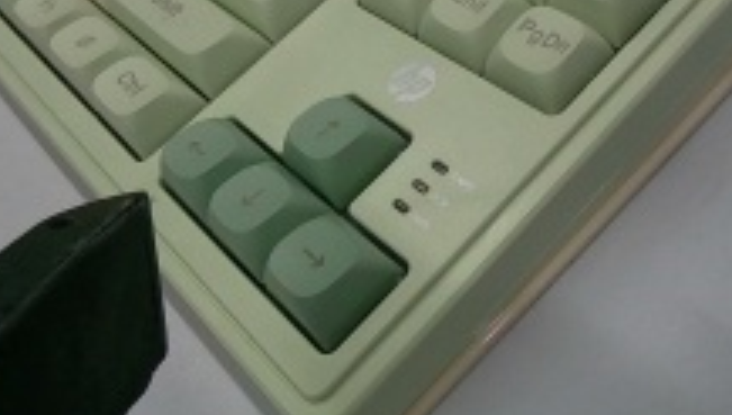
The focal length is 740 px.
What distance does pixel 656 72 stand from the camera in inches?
4.98

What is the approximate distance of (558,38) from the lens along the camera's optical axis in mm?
128

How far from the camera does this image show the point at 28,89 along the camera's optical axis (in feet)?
0.592

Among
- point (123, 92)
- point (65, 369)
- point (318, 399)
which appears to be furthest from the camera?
point (123, 92)

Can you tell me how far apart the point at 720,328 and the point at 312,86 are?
0.091m

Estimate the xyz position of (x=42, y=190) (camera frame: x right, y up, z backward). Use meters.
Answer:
(-0.080, 0.005, -0.193)

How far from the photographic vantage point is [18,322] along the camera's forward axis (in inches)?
2.74

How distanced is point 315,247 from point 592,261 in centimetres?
5.4

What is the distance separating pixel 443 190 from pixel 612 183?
0.111 ft

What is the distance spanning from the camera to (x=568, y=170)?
0.405ft

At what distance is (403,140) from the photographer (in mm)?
138

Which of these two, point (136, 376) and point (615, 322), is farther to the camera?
point (615, 322)

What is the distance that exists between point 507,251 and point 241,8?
87 millimetres

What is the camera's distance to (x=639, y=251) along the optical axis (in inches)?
5.36

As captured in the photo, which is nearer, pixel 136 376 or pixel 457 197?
pixel 136 376

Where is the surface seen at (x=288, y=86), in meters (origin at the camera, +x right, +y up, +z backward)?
(-0.016, 0.025, -0.153)

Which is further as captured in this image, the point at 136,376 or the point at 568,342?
the point at 568,342

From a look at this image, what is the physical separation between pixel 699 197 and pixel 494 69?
0.048 meters

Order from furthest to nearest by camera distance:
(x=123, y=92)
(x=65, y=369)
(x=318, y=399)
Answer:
(x=123, y=92), (x=318, y=399), (x=65, y=369)

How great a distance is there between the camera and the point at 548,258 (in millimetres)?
133

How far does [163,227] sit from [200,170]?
0.013 m

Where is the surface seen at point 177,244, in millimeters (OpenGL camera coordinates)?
(-34, -7, -141)

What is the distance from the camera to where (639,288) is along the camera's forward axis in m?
0.132
